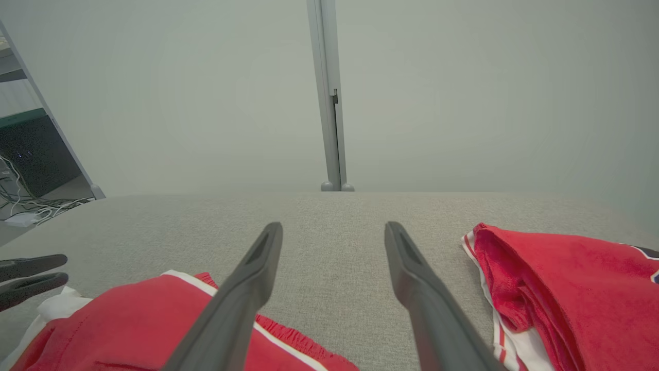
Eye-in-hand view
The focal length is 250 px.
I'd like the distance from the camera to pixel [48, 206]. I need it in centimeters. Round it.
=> approximately 146 cm
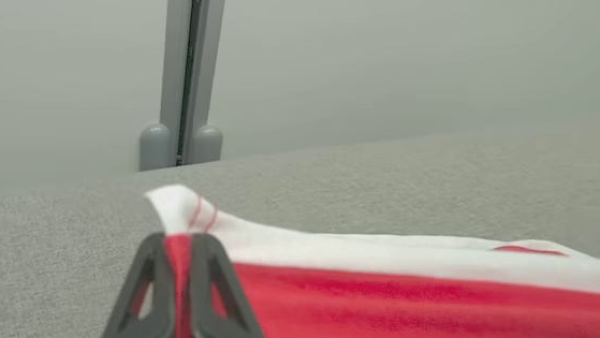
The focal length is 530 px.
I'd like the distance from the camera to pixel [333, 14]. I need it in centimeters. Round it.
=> approximately 70 cm
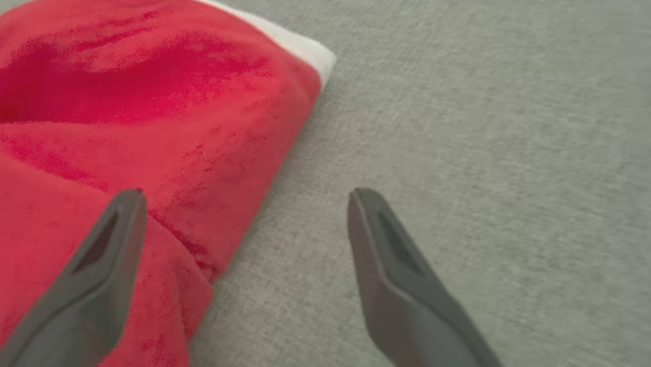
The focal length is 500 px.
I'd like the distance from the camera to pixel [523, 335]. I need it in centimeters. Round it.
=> approximately 14 cm
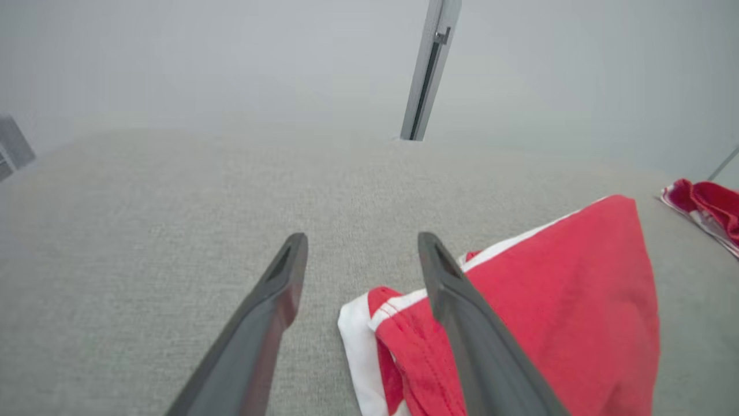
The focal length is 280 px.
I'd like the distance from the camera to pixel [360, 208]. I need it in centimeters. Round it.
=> approximately 27 cm
